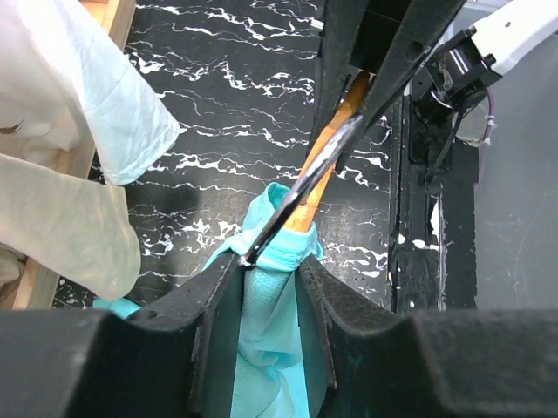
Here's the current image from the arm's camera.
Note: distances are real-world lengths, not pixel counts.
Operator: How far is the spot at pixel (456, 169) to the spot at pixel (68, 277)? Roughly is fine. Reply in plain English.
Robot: Estimated: 549 millimeters.
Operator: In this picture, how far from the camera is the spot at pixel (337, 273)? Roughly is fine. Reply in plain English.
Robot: Roughly 486 millimeters.
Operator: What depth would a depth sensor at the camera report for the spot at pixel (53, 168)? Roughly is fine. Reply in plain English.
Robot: 450 millimeters, roughly.
